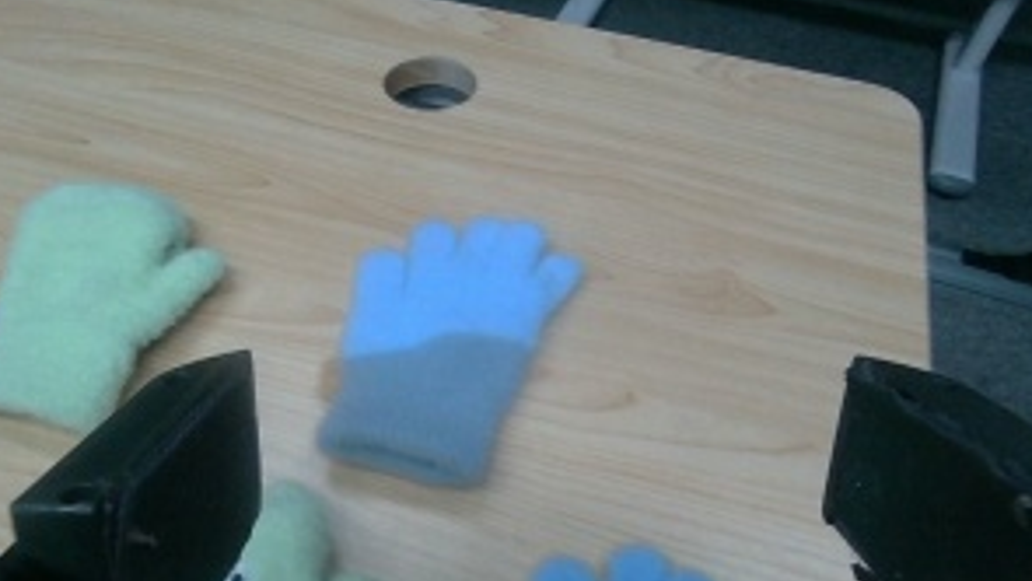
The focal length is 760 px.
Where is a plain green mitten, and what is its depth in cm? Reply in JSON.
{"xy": [78, 302], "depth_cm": 28.1}
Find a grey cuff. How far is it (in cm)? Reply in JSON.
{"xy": [449, 351], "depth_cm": 28.0}
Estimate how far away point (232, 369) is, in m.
0.088
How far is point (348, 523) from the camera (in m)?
0.251
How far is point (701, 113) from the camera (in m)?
0.392
